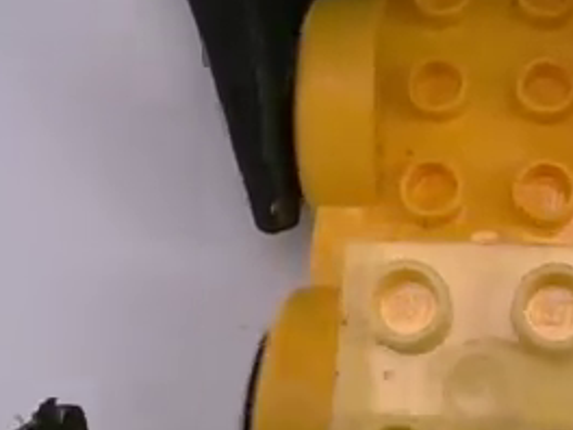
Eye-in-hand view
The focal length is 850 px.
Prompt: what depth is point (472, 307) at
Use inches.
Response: 3.8 inches

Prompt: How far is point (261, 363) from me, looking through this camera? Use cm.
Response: 11.3 centimeters

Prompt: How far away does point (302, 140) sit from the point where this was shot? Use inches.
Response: 4.8 inches

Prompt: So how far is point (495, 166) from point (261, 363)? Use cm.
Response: 4.2 centimeters

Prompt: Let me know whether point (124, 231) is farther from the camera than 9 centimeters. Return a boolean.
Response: true

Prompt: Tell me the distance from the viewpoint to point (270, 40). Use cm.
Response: 11.9 centimeters

